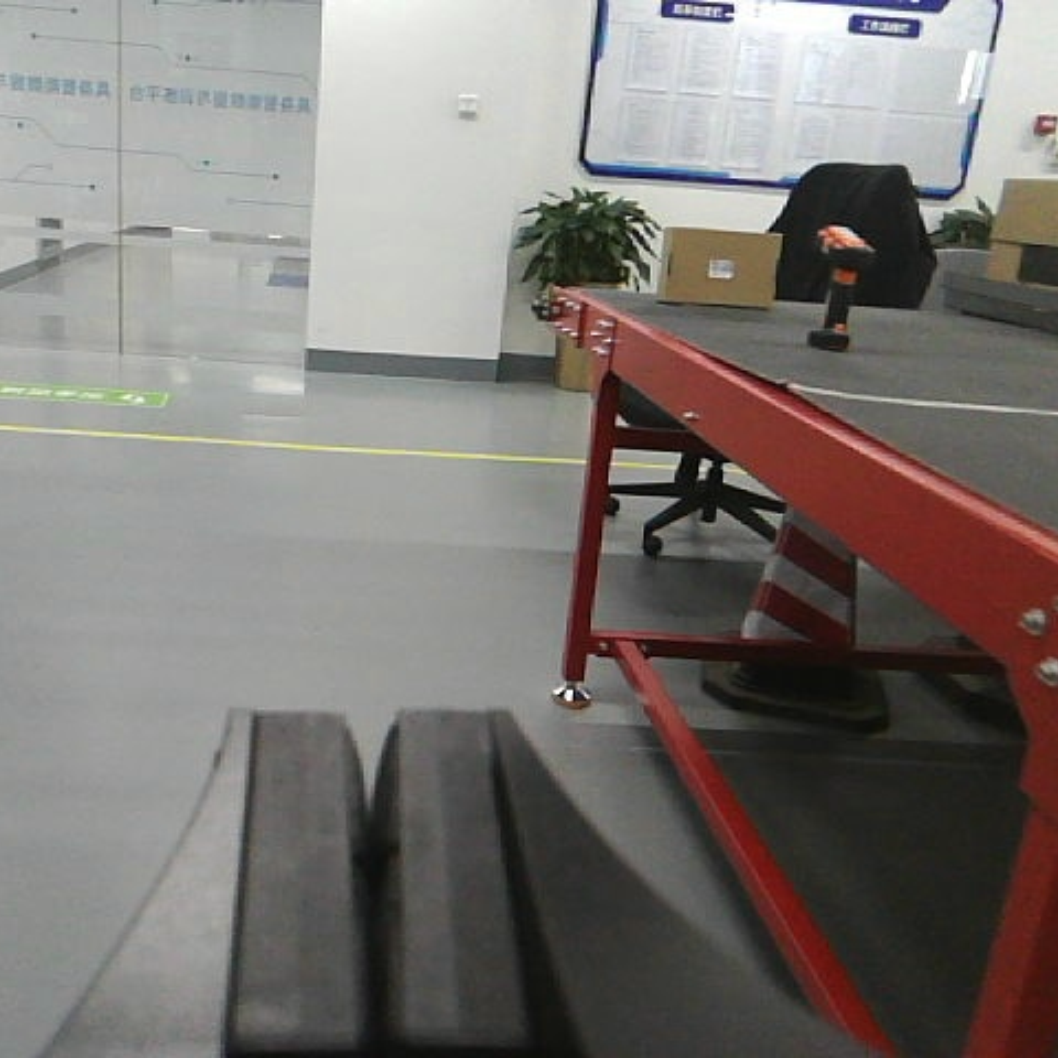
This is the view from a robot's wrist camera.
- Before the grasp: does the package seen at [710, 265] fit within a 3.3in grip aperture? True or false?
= false
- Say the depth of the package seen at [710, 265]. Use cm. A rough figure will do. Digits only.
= 227
